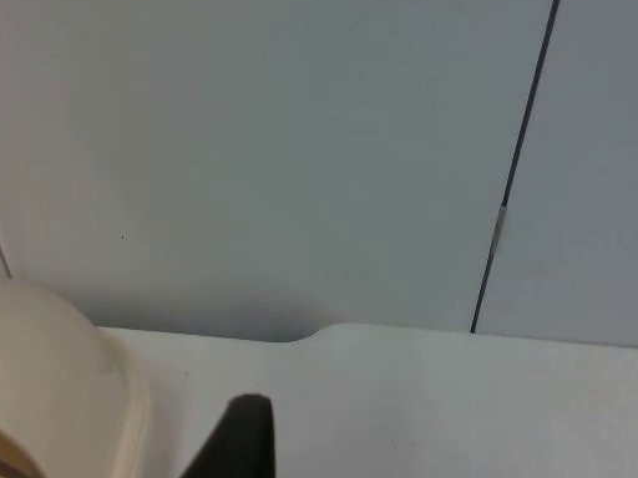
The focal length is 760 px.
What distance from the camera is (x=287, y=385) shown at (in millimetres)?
606

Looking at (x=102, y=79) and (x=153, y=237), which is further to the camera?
(x=153, y=237)

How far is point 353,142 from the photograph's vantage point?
0.517 meters

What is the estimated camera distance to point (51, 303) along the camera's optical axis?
0.390m

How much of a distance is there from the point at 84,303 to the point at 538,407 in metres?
0.395

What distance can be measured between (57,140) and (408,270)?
11.05 inches

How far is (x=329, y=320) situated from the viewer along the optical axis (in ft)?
2.155

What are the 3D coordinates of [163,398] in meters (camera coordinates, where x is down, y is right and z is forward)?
(0.126, -0.122, 0.594)

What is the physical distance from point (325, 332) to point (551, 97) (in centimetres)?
27.6

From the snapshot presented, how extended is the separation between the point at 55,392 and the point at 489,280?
1.190 feet

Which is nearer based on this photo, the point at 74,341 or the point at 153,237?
the point at 74,341

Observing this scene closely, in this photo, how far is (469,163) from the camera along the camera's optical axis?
0.520 m

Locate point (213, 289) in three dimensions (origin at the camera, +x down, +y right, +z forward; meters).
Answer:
(0.043, -0.090, 0.643)

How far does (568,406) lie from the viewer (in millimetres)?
597

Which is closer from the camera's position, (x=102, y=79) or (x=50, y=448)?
(x=50, y=448)

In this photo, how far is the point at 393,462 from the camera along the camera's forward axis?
1.829ft

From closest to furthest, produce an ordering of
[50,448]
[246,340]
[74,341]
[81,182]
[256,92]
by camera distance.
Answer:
[50,448] < [74,341] < [256,92] < [81,182] < [246,340]

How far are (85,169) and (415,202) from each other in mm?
244

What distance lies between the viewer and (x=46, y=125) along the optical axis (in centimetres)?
53.4

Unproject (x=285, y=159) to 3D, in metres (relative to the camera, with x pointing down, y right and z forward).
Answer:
(-0.056, -0.023, 0.534)

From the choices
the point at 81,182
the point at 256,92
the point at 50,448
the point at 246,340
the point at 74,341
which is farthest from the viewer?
the point at 246,340

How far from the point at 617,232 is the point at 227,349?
0.316 m

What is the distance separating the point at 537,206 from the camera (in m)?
0.540
